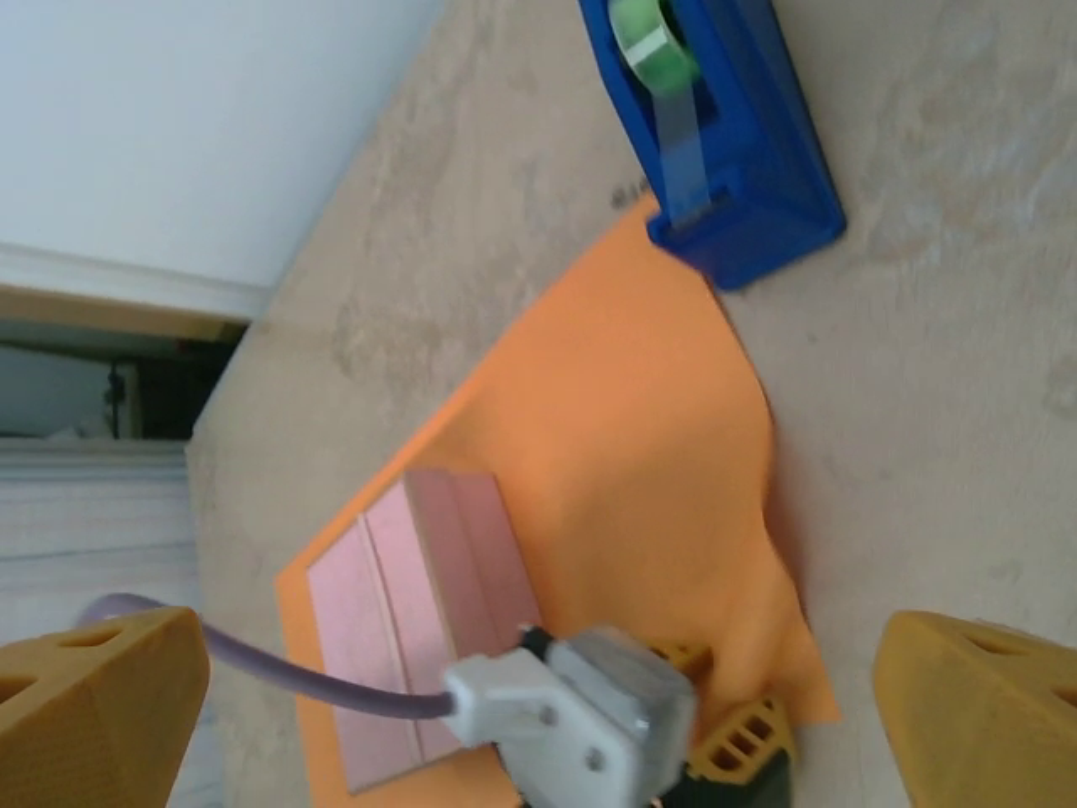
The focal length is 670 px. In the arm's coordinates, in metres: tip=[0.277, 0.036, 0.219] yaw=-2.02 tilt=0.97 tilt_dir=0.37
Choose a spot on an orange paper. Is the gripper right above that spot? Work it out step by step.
Orange paper: at (615, 413)
Where the gripper would land: (971, 549)
Error right in the picture ≈ -0.162 m
Error up in the picture ≈ 0.060 m
Picture right, in the arm's axes = (cos(yaw), sin(yaw)) = (cos(-2.02), sin(-2.02)) = (-0.434, -0.901)
Picture up, in the arm's axes = (-sin(yaw), cos(yaw)) = (0.901, -0.434)
Move = error right · picture right + error up · picture up = -0.162 · (-0.434, -0.901) + 0.060 · (0.901, -0.434) = (0.124, 0.120) m
New position = tip + move = (0.277, 0.036) + (0.124, 0.120) = (0.401, 0.156) m
Distance to move = √(0.124² + 0.120²) = 0.173 m
Lined up (within 0.02 m)? 0.173 ≥ 0.02, so no
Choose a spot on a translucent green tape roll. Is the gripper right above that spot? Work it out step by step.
Translucent green tape roll: at (663, 66)
Where the gripper would land: (971, 549)
Error right in the picture ≈ -0.073 m
Error up in the picture ≈ 0.186 m
Picture right, in the arm's axes = (cos(yaw), sin(yaw)) = (cos(-2.02), sin(-2.02)) = (-0.434, -0.901)
Picture up, in the arm's axes = (-sin(yaw), cos(yaw)) = (0.901, -0.434)
Move = error right · picture right + error up · picture up = -0.073 · (-0.434, -0.901) + 0.186 · (0.901, -0.434) = (0.199, -0.015) m
New position = tip + move = (0.277, 0.036) + (0.199, -0.015) = (0.476, 0.021) m
Distance to move = √(0.199² + (-0.015)²) = 0.200 m
Lined up (within 0.02 m)? 0.200 ≥ 0.02, so no
